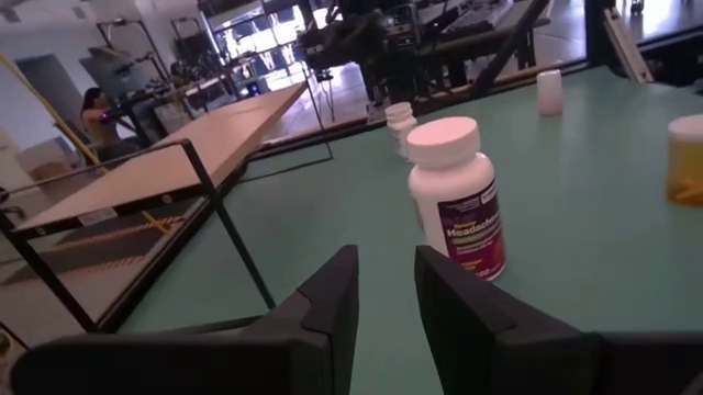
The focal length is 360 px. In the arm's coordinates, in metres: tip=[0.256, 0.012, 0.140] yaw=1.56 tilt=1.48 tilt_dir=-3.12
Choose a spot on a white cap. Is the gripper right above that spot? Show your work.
White cap: at (445, 140)
Going straight down, the gripper lands: below the picture
Error right in the picture: about 0.048 m
Error up in the picture: about 0.151 m
Picture right, in the arm's axes = (cos(yaw), sin(yaw)) = (cos(1.56), sin(1.56)) = (0.011, 1.000)
Picture up, in the arm's axes = (-sin(yaw), cos(yaw)) = (-1.000, 0.011)
Move = error right * picture right + error up * picture up = 0.048 * (0.011, 1.000) + 0.151 * (-1.000, 0.011) = (-0.150, 0.050) m
Goal = tip + move = (0.256, 0.012) + (-0.150, 0.050) = (0.106, 0.062) m
Length of the move = sqrt((-0.150)^2 + 0.050^2) = 0.158 m
Lined up (within 0.02 m)? 0.158 >= 0.02, so no
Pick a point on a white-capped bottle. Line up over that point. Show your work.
White-capped bottle: at (453, 176)
Going straight down, the gripper lands: below the picture
Error right in the picture: about 0.048 m
Error up in the picture: about 0.149 m
Picture right, in the arm's axes = (cos(yaw), sin(yaw)) = (cos(1.56), sin(1.56)) = (0.011, 1.000)
Picture up, in the arm's axes = (-sin(yaw), cos(yaw)) = (-1.000, 0.011)
Move = error right * picture right + error up * picture up = 0.048 * (0.011, 1.000) + 0.149 * (-1.000, 0.011) = (-0.148, 0.050) m
Goal = tip + move = (0.256, 0.012) + (-0.148, 0.050) = (0.108, 0.062) m
Length of the move = sqrt((-0.148)^2 + 0.050^2) = 0.156 m
Already lined up (within 0.02 m)? 0.156 >= 0.02, so no
